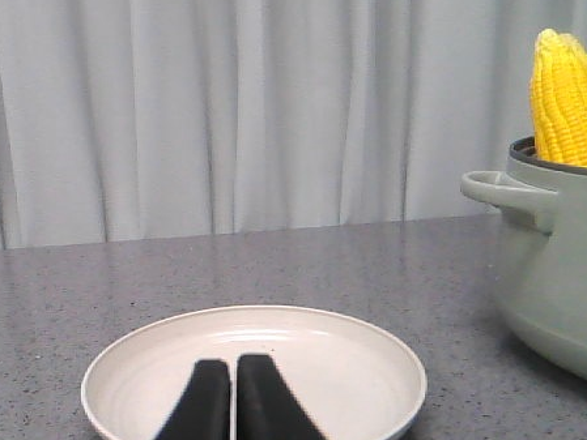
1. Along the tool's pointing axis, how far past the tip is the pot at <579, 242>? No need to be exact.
Still 23 centimetres.
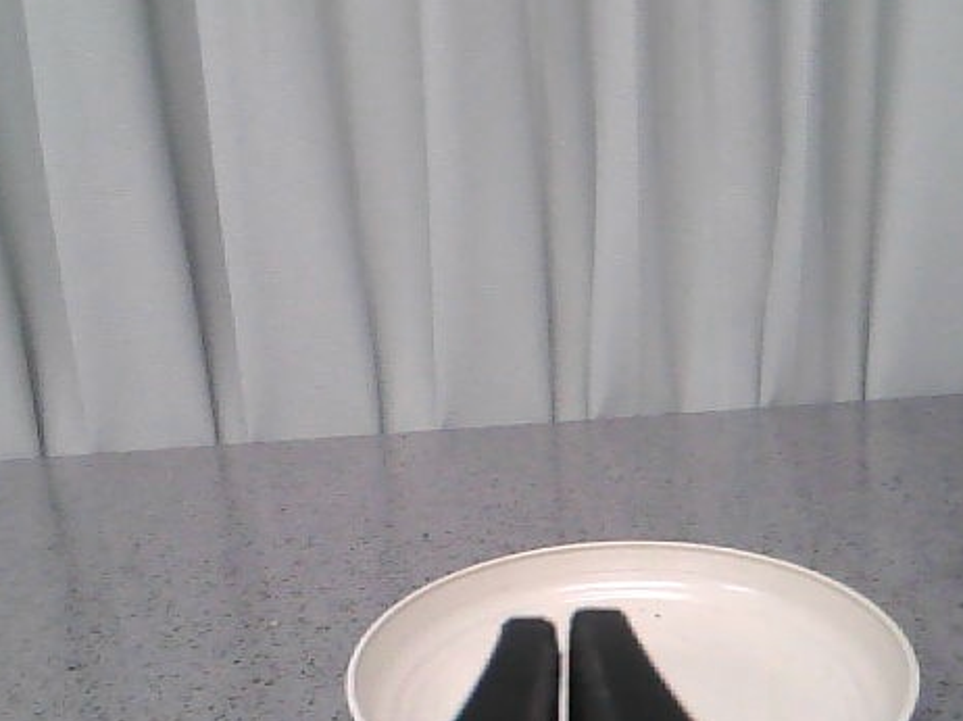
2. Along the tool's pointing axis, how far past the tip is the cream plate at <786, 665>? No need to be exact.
Still 23 centimetres.
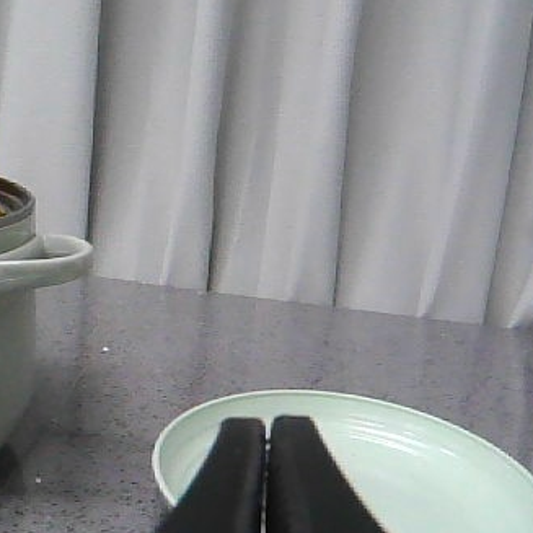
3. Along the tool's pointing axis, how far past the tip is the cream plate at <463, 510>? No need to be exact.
Still 24 centimetres.
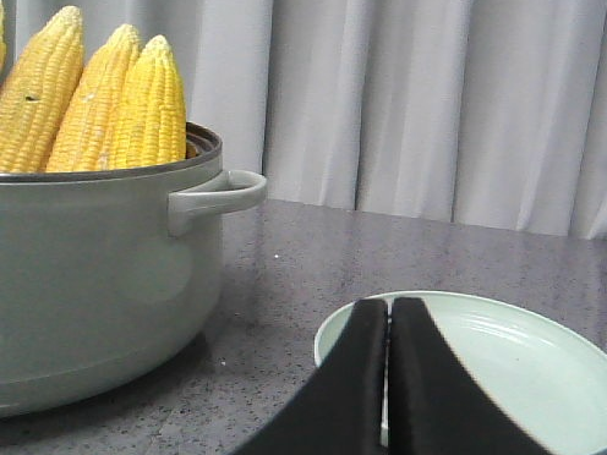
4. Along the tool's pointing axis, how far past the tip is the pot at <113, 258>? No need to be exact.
Still 17 centimetres.
